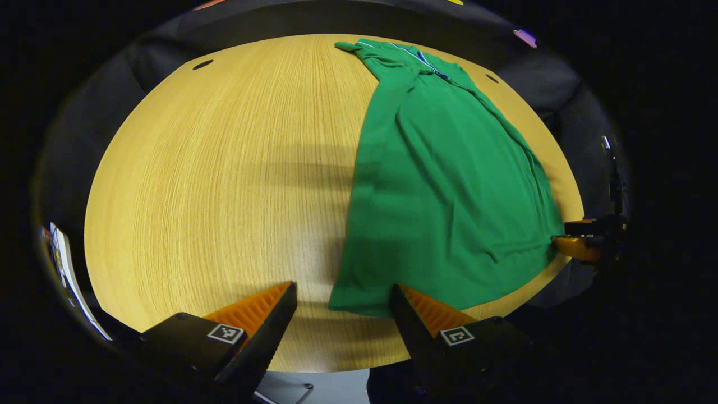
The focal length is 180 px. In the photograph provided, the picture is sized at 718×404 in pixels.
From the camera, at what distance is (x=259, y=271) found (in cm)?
11.6

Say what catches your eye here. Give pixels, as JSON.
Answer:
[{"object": "light wooden table", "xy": [196, 168]}, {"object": "green short-sleeved shirt", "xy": [443, 179]}]
